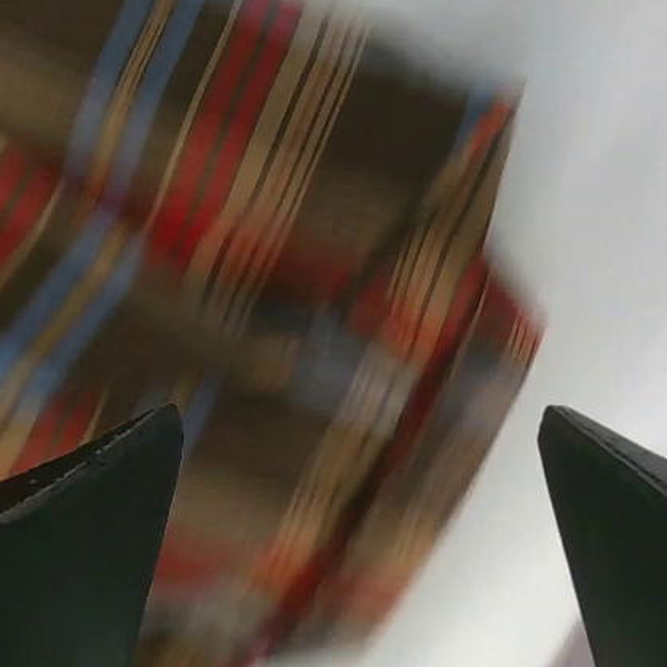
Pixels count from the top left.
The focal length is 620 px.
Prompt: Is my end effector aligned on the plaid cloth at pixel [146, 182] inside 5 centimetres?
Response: no

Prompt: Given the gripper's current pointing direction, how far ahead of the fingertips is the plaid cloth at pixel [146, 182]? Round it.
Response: about 4 inches

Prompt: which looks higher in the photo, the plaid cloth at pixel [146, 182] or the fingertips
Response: the plaid cloth at pixel [146, 182]

